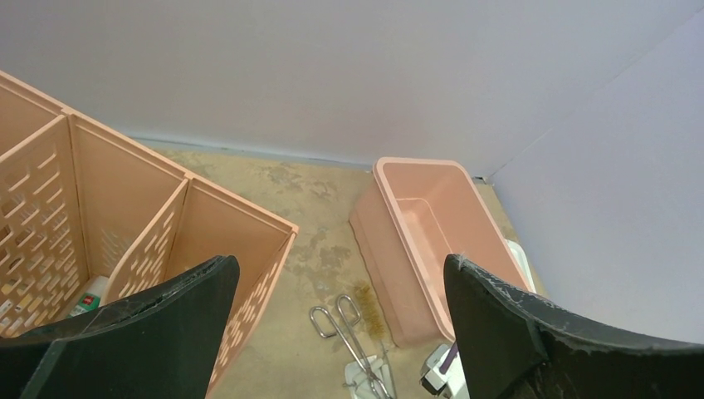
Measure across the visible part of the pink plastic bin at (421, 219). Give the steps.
Actual size ≈ 23.3 cm
Edge pixels: (369, 274), (487, 212)
Size in pixels = √((487 − 369)² + (274 − 212)²) = 133 px
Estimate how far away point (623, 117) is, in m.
0.730
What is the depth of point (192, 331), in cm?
10.7
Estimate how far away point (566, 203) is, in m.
0.819
